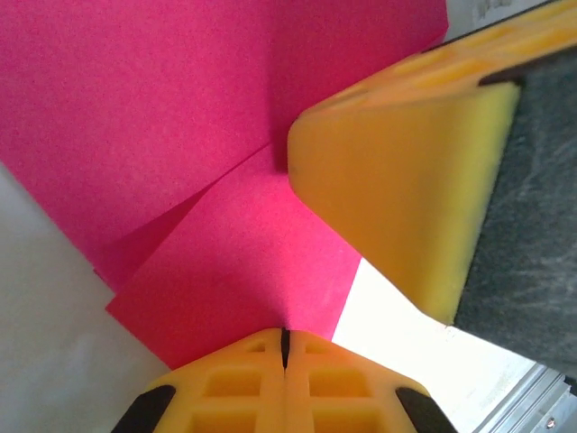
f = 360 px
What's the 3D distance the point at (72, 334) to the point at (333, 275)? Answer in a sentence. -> Going straight from the point at (72, 334) to the point at (333, 275) covers 6 centimetres.
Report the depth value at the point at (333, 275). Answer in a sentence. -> Measured from the camera, the point at (333, 275) is 9 centimetres away.
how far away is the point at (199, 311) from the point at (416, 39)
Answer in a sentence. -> The real-world distance between the point at (416, 39) and the point at (199, 311) is approximately 8 centimetres.
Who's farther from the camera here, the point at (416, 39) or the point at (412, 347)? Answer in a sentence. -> For the point at (416, 39) versus the point at (412, 347), the deeper object is the point at (412, 347).
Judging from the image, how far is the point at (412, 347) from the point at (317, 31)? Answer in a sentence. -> The real-world distance between the point at (412, 347) and the point at (317, 31) is approximately 11 centimetres.
